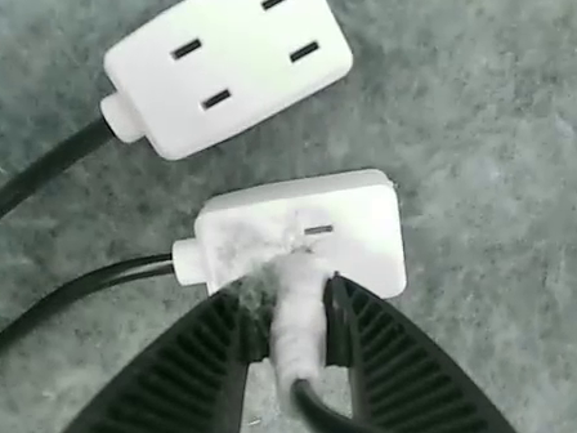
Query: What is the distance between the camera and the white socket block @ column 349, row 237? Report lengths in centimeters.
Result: Around 14.6 cm.
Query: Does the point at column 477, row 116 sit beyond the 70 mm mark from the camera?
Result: Yep.
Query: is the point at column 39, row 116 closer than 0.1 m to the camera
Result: Nope.
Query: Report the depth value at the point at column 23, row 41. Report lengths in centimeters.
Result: Around 14.6 cm.
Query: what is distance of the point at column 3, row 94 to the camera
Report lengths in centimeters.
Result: Around 15.0 cm.
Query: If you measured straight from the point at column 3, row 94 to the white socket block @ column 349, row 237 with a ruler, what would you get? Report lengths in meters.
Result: Around 0.093 m.
